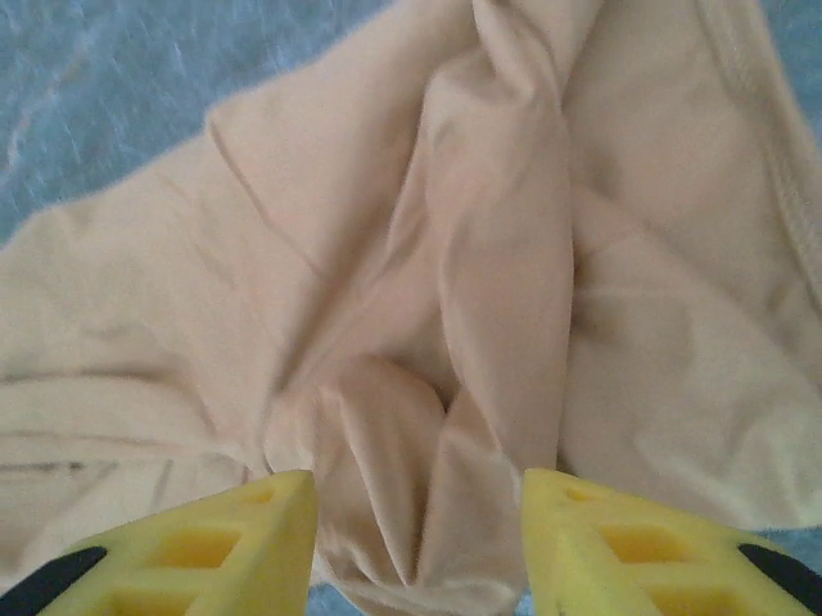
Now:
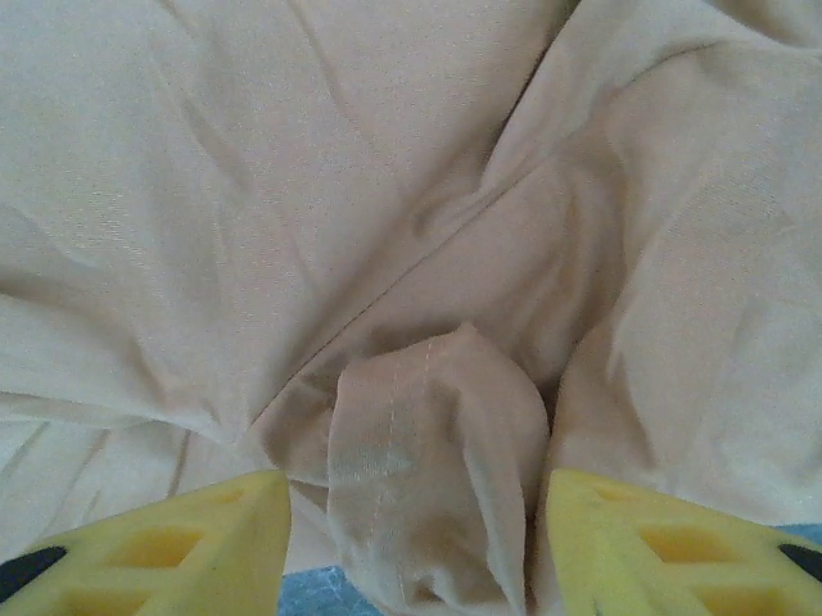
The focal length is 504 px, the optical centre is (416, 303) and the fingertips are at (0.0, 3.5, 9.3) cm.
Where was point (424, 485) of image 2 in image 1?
[338, 481]
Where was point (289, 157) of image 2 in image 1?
[251, 264]
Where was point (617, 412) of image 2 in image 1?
[476, 407]
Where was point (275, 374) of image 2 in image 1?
[265, 411]
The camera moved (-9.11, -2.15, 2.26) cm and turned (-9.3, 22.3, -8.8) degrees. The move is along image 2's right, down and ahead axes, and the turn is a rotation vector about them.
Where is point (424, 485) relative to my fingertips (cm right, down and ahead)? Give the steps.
Match in image 1: (338, 481)
Lens distortion: small
With the camera's turn undone = (338, 481) rotated by (9.3, -22.3, 8.8) degrees = (97, 382)
Parallax in x = 97 − 424 = -327 px
Pixels from centre = 97 − 416 = -319 px
Depth = (focal length × move right − pixels from centre × move ahead) / parallax = (504 × (-9.11) − (-319) × 2.26) / (-327) = (-4591.44 − (-720.94)) / (-327) = -3870.5 / (-327) = 11.8 cm
Right of the camera = (x − centre x) × depth / focal length = (424 − 416) × 11.8 / 504 = 0.2 cm
Down from the camera = (y − centre y) × depth / focal length = (485 − 303) × 11.8 / 504 = 4.3 cm
From the fingertips = (right, down, depth) − fingertips = (0.2, 4.3, 11.8) − (0.0, 3.5, 9.3) = (0.2, 0.8, 2.5) cm
Between the fingers? no
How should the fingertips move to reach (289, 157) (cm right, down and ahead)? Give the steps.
Match in image 1: (251, 264)
Lens distortion: small
With the camera's turn undone = (251, 264) rotated by (9.3, -22.3, 8.8) degrees = (-6, 108)
Parallax in x = -6 − 289 = -295 px
Pixels from centre = -6 − 416 = -422 px
Depth = (focal length × move right − pixels from centre × move ahead) / parallax = (504 × (-9.11) − (-422) × 2.26) / (-295) = (-4591.44 − (-953.72)) / (-295) = -3637.72 / (-295) = 12.3 cm
Right of the camera = (x − centre x) × depth / focal length = (289 − 416) × 12.3 / 504 = -3.1 cm
Down from the camera = (y − centre y) × depth / focal length = (157 − 303) × 12.3 / 504 = -3.6 cm
From the fingertips = (right, down, depth) − fingertips = (-3.1, -3.6, 12.3) − (0.0, 3.5, 9.3) = (-3.1, -7.1, 3.0) cm
Between the fingers? no
